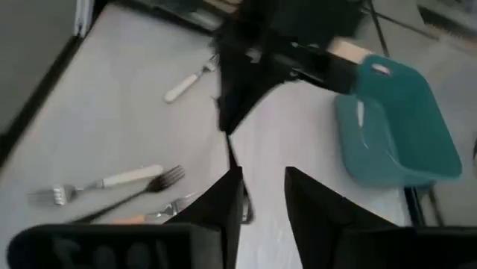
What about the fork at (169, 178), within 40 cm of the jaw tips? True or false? True
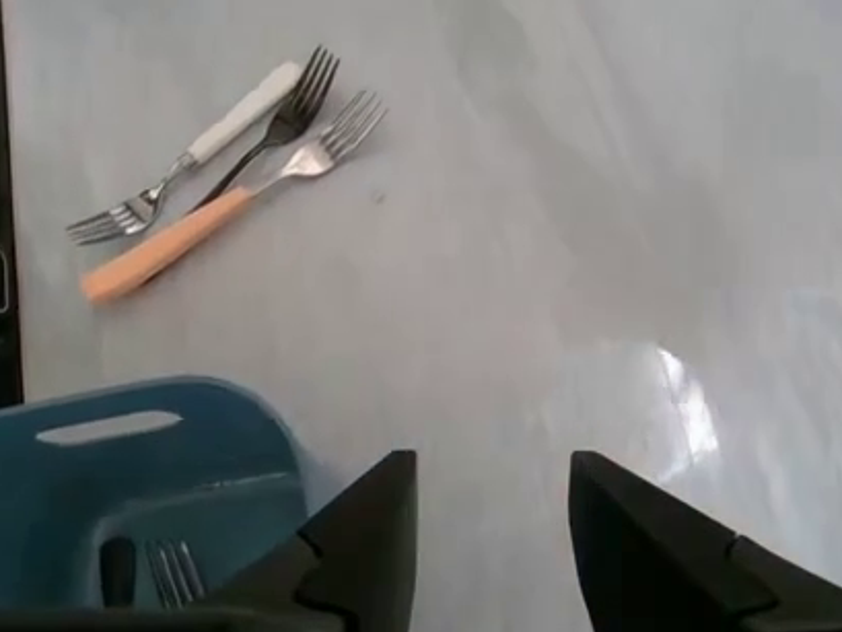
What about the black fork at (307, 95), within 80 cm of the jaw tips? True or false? True
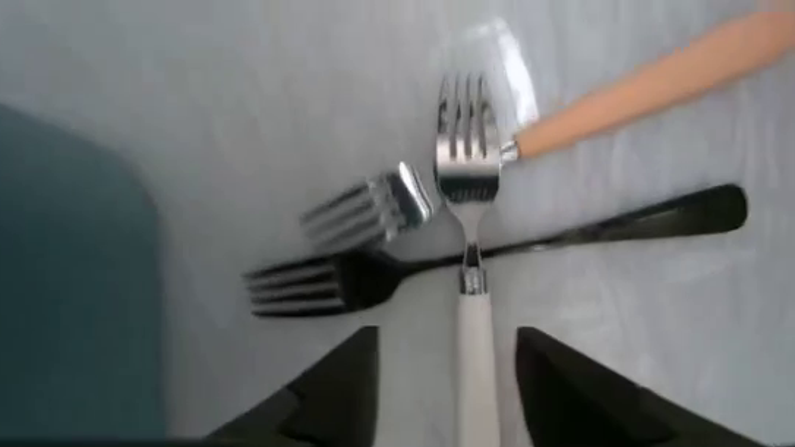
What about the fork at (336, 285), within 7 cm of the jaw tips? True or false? True
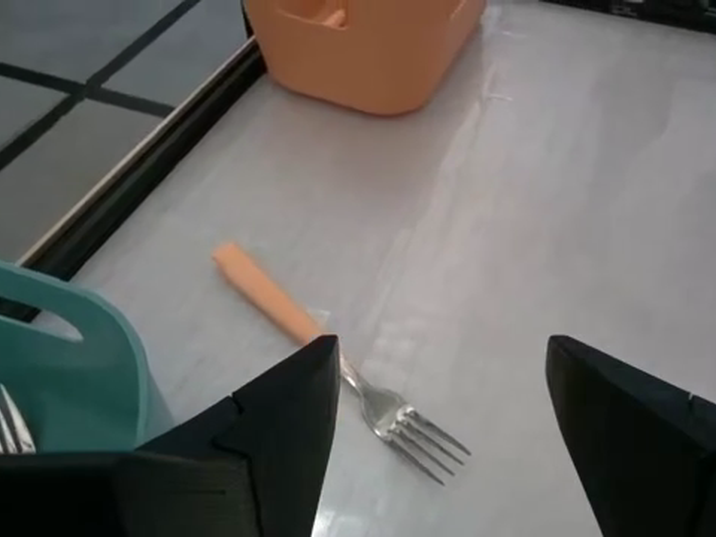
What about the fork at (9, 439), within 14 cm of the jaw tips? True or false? False
